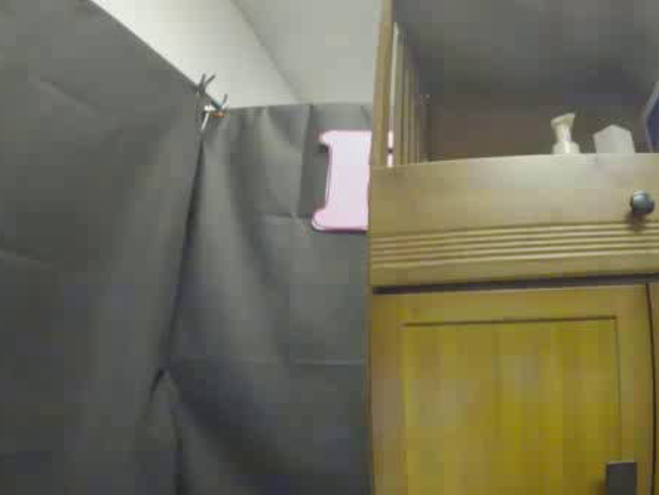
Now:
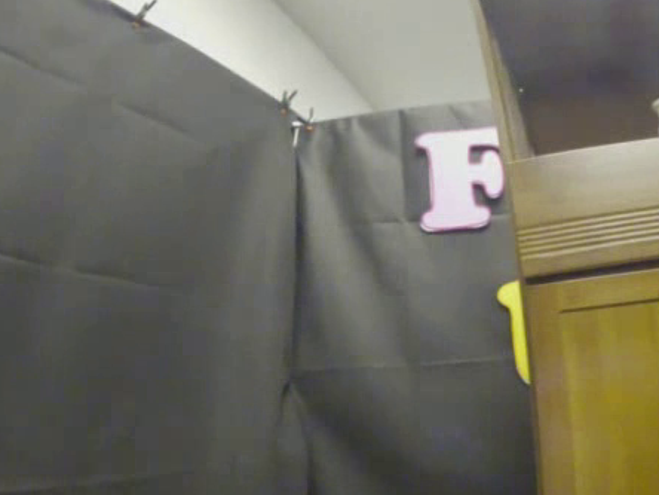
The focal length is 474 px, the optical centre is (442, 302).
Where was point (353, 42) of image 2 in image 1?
[287, 30]
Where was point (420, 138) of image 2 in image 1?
[325, 135]
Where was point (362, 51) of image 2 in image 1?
[294, 40]
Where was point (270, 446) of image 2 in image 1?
[138, 434]
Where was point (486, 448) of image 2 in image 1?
[350, 450]
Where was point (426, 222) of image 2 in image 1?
[317, 219]
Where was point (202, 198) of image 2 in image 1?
[100, 176]
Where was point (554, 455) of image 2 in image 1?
[388, 465]
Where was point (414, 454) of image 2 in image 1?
[279, 451]
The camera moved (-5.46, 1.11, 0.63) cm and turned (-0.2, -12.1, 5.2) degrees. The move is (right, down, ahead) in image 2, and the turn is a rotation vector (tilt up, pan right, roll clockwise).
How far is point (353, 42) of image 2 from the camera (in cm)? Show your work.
Same point in image 1: (287, 30)
Lens distortion: too large to triangulate
Depth: about 269.2 cm
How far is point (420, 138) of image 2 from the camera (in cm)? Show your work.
Same point in image 1: (325, 135)
Lens distortion: too large to triangulate
Depth: about 130.6 cm
